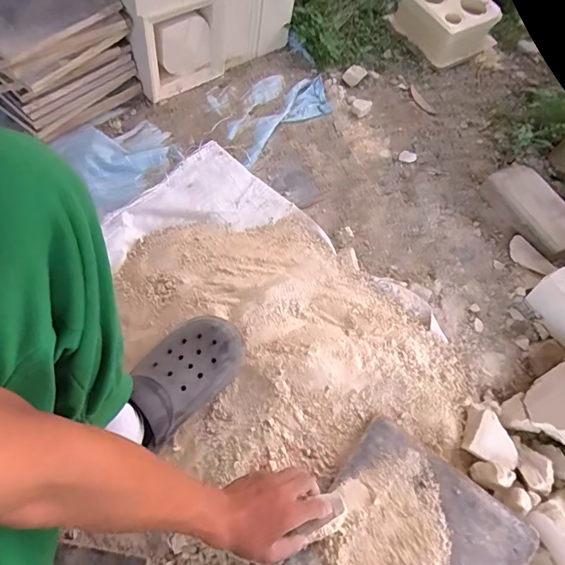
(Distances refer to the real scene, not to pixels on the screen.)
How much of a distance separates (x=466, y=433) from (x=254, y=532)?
0.37 metres

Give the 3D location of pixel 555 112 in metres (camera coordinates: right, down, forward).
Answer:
(0.641, -0.401, 1.032)

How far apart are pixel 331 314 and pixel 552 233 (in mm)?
474

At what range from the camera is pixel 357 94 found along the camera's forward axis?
109.0 cm

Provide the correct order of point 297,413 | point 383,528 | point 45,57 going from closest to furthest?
point 383,528 → point 297,413 → point 45,57

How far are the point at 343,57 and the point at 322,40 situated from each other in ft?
0.27

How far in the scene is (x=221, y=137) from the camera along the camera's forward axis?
2.994 ft

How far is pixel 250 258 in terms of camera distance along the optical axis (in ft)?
2.47

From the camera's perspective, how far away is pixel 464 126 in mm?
1078

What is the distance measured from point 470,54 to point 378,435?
1096 mm

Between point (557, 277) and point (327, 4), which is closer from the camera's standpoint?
point (557, 277)

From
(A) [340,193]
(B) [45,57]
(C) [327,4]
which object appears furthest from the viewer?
(C) [327,4]

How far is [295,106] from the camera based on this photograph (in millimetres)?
1024

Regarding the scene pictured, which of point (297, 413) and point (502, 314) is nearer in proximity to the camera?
point (297, 413)

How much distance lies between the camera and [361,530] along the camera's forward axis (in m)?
0.56

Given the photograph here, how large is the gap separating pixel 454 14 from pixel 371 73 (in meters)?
0.26

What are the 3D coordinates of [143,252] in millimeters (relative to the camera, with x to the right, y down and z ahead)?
(-254, -55, 765)

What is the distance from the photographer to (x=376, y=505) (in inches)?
22.57

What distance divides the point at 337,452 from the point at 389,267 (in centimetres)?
37.2

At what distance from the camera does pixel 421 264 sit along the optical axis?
851 millimetres

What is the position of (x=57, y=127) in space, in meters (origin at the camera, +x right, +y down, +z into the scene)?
(-0.472, -0.325, 0.857)

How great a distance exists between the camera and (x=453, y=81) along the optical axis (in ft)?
3.82

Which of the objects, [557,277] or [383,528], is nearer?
[383,528]
